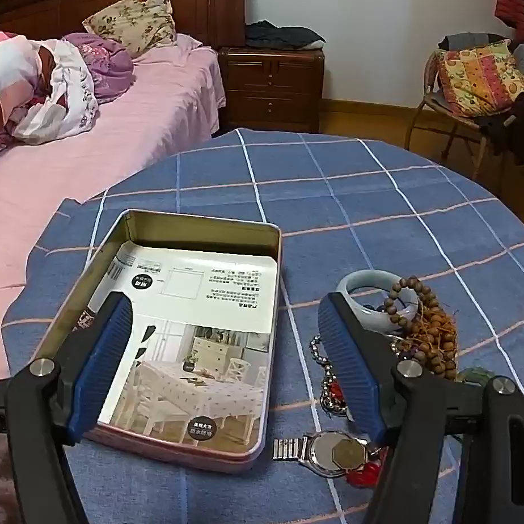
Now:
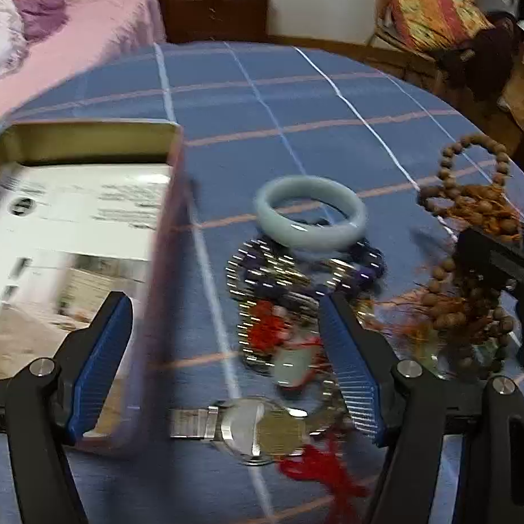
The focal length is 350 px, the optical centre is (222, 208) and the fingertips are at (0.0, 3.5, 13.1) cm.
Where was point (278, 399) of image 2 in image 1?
[348, 432]
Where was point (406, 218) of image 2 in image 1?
[448, 299]
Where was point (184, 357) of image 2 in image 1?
[282, 403]
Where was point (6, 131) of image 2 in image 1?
[126, 216]
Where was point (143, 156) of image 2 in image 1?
[244, 247]
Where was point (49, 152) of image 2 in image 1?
[160, 235]
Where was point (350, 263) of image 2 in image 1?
[405, 338]
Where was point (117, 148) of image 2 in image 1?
[222, 239]
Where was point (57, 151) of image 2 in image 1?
[168, 236]
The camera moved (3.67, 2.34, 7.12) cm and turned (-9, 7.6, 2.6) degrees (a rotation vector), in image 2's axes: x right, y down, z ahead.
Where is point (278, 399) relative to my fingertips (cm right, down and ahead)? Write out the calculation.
In image 1: (348, 432)
Lens distortion: too large to triangulate
Depth by eye ≈ 15.0 cm
Right of the camera ≈ 2.7 cm
Down from the camera ≈ 9.3 cm
Offset = (right, down, depth) - fingertips = (2.7, 9.3, 15.0) - (0.0, 3.5, 13.1) = (2.7, 5.8, 1.9) cm
If I closed now, would that point be between the fingertips? no
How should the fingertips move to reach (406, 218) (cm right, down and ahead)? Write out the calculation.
In image 1: (448, 299)
Lens distortion: too large to triangulate
Depth by eye ≈ 23.4 cm
Right of the camera ≈ 13.6 cm
Down from the camera ≈ 0.7 cm
Offset = (right, down, depth) - fingertips = (13.6, 0.7, 23.4) - (0.0, 3.5, 13.1) = (13.6, -2.8, 10.3) cm
If I closed now, would that point be between the fingertips? no
